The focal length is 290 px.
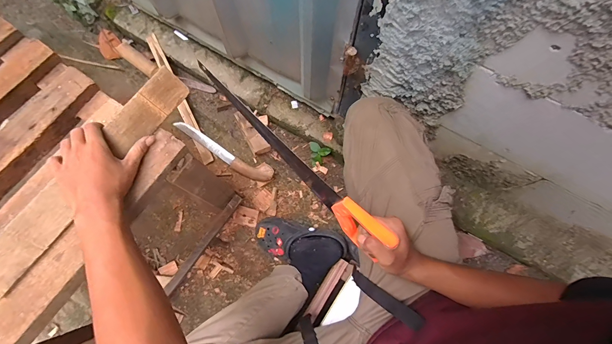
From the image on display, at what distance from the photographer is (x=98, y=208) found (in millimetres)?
377

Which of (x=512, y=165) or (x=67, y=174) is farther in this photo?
(x=512, y=165)

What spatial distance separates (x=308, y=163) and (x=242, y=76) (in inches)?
13.80

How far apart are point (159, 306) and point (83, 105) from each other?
0.409m

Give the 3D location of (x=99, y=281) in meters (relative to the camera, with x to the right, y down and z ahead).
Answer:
(-0.225, 0.120, 0.321)

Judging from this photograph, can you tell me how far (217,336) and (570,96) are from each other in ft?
2.384

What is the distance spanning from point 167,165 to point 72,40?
0.988 metres

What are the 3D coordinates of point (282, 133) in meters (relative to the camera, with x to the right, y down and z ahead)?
(-0.077, -0.126, 0.954)

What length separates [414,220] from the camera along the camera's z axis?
0.496 meters

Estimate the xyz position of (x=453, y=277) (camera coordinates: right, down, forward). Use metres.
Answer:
(0.214, 0.153, 0.427)

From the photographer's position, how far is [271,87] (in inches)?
36.48

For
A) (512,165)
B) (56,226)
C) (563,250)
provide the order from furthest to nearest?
(563,250) → (512,165) → (56,226)

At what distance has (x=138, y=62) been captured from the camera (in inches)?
39.46

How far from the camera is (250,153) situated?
92.9cm

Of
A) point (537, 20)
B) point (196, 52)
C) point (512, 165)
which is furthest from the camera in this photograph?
point (196, 52)

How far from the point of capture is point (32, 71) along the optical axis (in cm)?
52.3

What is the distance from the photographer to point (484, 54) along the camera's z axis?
45.3 centimetres

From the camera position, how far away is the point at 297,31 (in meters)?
0.619

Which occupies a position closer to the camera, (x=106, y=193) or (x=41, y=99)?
(x=106, y=193)

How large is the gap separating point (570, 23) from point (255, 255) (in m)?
0.795

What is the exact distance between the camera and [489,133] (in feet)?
1.954

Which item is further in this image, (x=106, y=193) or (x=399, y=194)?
(x=399, y=194)

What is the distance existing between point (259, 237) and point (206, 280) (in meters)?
0.196
